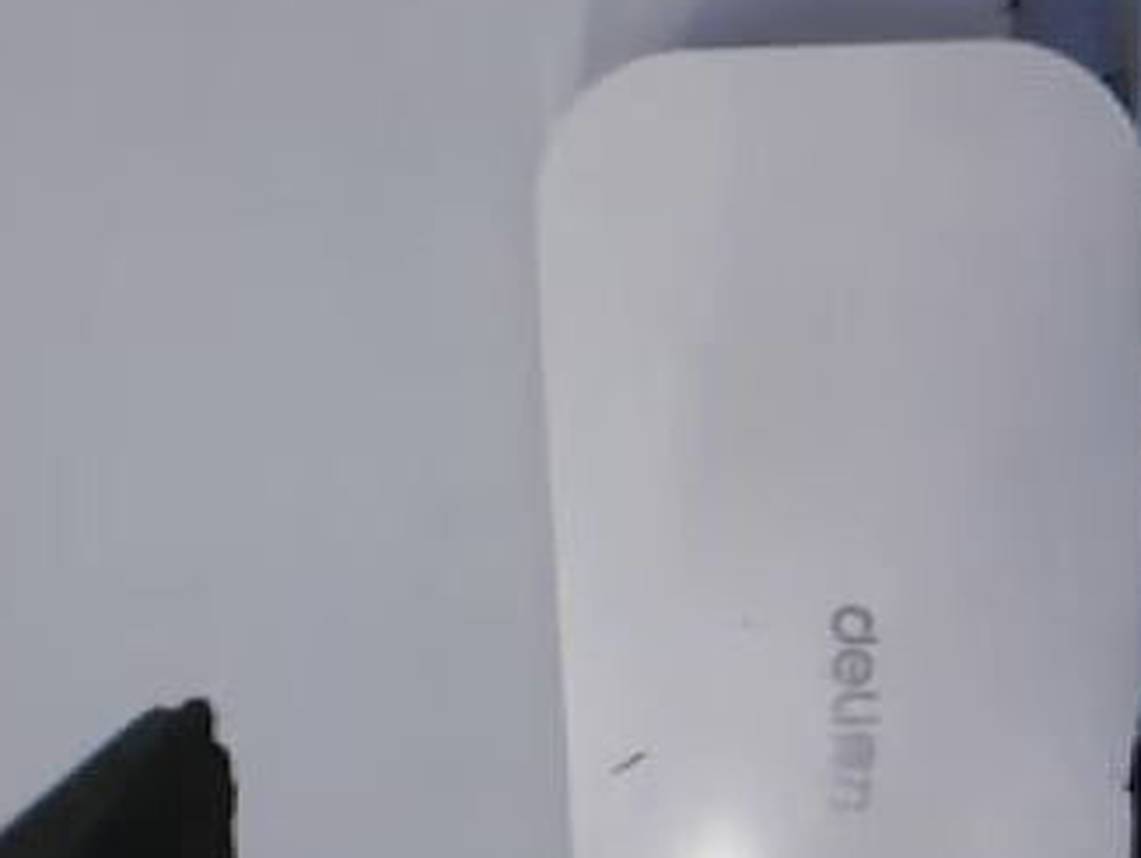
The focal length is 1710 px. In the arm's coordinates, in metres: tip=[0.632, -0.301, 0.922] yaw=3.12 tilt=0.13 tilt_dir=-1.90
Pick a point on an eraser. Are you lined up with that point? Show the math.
Eraser: at (834, 621)
Spot straight below the gripper: (643, 518)
Gap right in the image ≈ 0.019 m
Gap up in the image ≈ -0.011 m
Image right, in the arm's axes = (cos(yaw), sin(yaw)) = (cos(3.12), sin(3.12)) = (-1.000, 0.022)
Image up, in the arm's axes = (-sin(yaw), cos(yaw)) = (-0.022, -1.000)
Move = gap right · image right + gap up · image up = 0.019 · (-1.000, 0.022) + (-0.011) · (-0.022, -1.000) = (-0.019, 0.011) m
Goal = tip + move = (0.632, -0.301) + (-0.019, 0.011) = (0.613, -0.290) m
Length of the move = √((-0.019)² + 0.011²) = 0.022 m
Lined up (within 0.02 m)? 0.022 ≥ 0.02, so no
